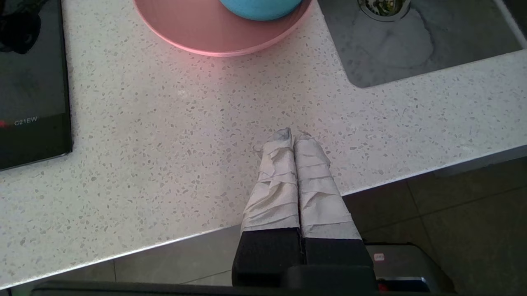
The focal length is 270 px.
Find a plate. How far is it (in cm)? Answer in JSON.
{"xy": [198, 28], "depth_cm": 29.7}
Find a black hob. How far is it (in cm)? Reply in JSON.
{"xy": [32, 82], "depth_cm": 27.9}
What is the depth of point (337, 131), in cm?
26.7
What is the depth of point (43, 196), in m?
0.253
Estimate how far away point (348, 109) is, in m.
0.273
